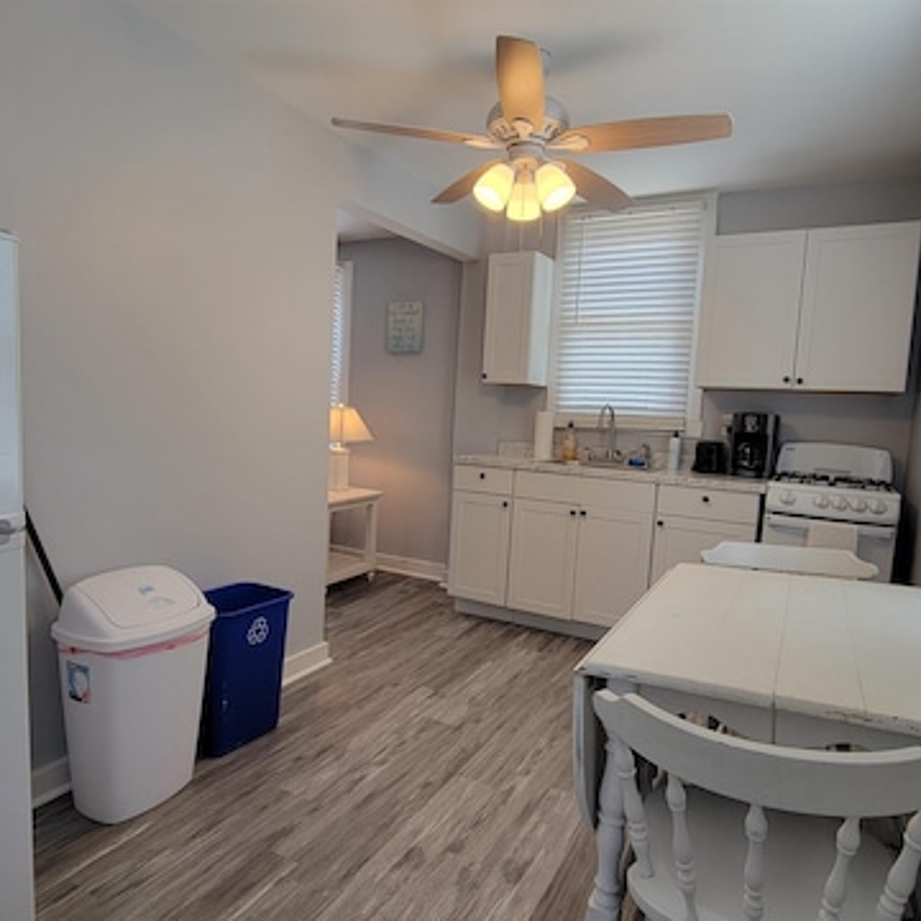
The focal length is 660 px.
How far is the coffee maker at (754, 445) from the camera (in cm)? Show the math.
Edges: (754, 411), (754, 478)
Actual size ≈ 36.8 cm
Size in the image = 478 - 411 = 67 px
Distance = focal length × actual size / size in the image = 660 × 36.8 / 67 = 362.5 cm
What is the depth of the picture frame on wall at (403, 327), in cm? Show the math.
Edges: (405, 300), (405, 355)
Actual size ≈ 40.6 cm
Size in the image = 355 - 300 = 55 px
Distance = focal length × actual size / size in the image = 660 × 40.6 / 55 = 487.2 cm
